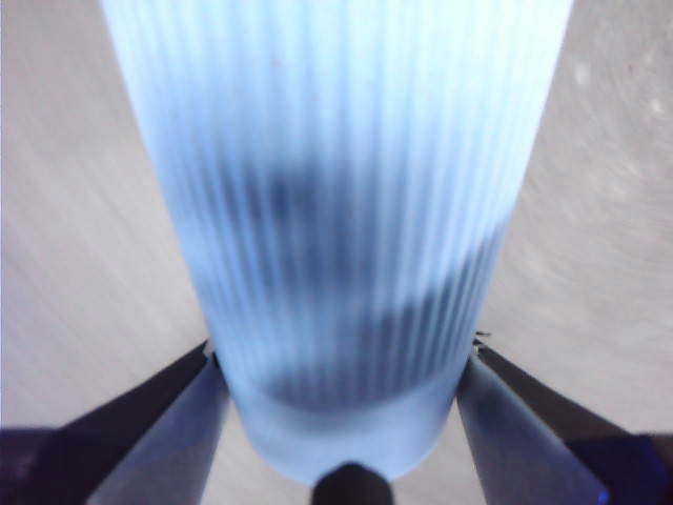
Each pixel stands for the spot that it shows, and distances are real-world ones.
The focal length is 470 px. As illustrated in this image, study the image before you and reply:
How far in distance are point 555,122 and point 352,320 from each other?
0.318 metres

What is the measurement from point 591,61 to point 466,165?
1.180 ft

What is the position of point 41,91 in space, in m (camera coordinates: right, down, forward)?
(-0.126, -0.067, 0.198)

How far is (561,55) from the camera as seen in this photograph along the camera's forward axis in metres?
0.340

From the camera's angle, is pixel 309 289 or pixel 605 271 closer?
pixel 309 289

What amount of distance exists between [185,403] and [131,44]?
0.065 meters

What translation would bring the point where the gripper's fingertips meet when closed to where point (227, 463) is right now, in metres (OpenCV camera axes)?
(-0.057, 0.077, 0.097)

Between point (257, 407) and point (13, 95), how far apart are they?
177 millimetres

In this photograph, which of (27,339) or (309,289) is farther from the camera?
(27,339)

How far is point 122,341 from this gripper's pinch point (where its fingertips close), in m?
0.126

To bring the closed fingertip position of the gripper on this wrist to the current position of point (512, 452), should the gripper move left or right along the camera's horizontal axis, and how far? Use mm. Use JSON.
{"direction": "right", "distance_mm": 33}

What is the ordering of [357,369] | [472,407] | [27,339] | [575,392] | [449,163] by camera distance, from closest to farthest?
[449,163] < [357,369] < [472,407] < [27,339] < [575,392]

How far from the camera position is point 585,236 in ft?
1.147

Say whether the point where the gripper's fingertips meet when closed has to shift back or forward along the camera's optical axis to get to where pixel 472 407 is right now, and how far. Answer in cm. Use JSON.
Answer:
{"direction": "back", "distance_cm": 2.3}

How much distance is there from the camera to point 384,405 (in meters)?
0.093

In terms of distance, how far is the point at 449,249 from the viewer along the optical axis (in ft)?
0.238

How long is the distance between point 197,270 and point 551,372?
0.312 meters

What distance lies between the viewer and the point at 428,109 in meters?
0.057

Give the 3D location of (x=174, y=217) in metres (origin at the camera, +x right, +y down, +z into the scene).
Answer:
(-0.028, -0.005, 0.077)

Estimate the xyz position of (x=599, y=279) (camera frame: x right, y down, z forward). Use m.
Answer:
(0.190, 0.021, 0.356)

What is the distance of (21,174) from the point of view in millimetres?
195

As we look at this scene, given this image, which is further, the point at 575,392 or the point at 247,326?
the point at 575,392

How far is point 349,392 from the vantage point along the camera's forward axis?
0.286 ft

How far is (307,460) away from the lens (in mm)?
106

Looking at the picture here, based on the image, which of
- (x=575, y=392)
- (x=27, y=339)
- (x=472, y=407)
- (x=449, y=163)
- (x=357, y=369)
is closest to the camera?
(x=449, y=163)

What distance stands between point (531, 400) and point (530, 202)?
0.258 metres

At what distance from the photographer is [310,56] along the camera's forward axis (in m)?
0.052
